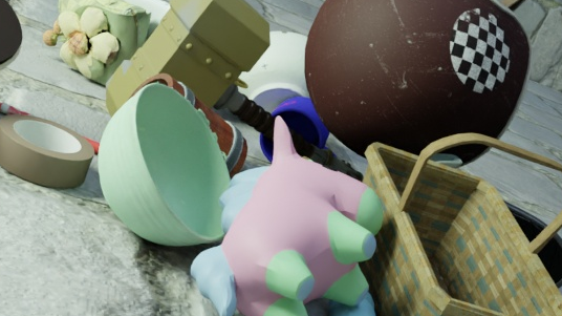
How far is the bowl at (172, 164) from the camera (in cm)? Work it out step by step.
Endpoints: (164, 84), (164, 245)
Physical size ~ 14.4 cm
Apparent size = 245 - 84 = 161 px
Focal length ~ 960 px
Distance = focal length * physical size / apparent size = 960 * 14.4 / 161 = 85.9 cm
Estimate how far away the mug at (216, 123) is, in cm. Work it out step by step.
Endpoints: (153, 75), (245, 163)
Physical size ~ 12.8 cm
Apparent size = sqrt((245 - 153)**2 + (163 - 75)**2) = 127 px
Distance = focal length * physical size / apparent size = 960 * 12.8 / 127 = 96.8 cm
